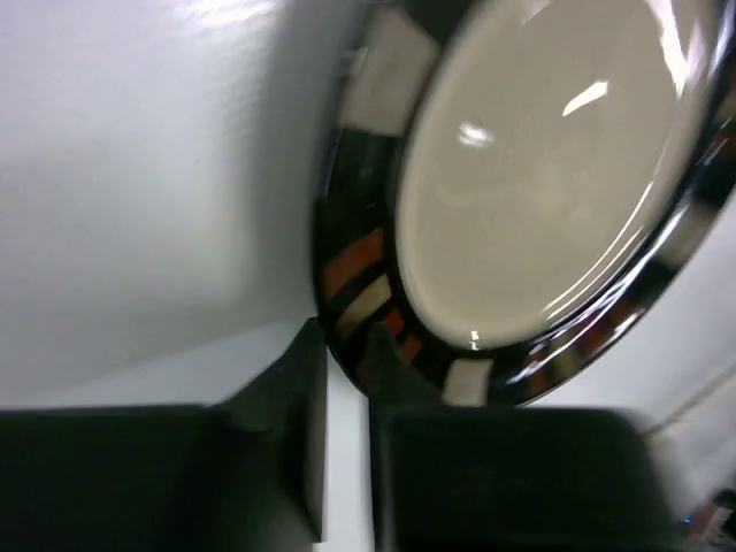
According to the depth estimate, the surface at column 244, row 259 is 13 cm from the camera.
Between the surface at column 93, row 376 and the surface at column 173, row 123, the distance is 7 cm.
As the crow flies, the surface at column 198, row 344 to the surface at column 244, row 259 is 3 cm.
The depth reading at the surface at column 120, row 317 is 12 cm.
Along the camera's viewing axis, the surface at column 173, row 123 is 10 cm out.
